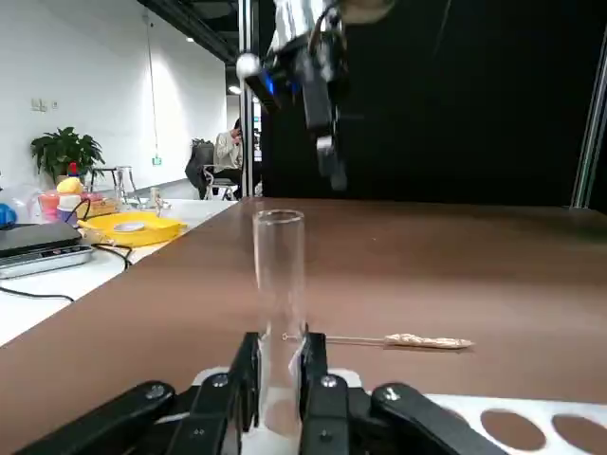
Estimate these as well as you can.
The spot at pixel (133, 384) sits 31.4 centimeters from the camera.
The spot at pixel (217, 259) sits 64.7 centimeters from the camera.
The spot at pixel (487, 36) sits 117.2 centimeters from the camera.
